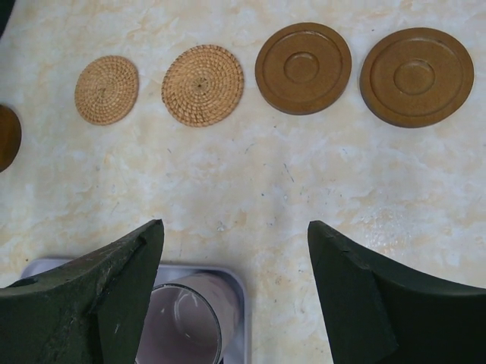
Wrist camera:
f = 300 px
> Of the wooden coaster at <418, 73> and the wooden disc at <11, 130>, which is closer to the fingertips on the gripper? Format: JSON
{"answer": "wooden coaster"}
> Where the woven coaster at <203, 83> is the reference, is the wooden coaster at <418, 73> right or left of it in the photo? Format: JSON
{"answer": "right"}
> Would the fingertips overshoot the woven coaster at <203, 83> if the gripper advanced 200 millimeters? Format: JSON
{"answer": false}
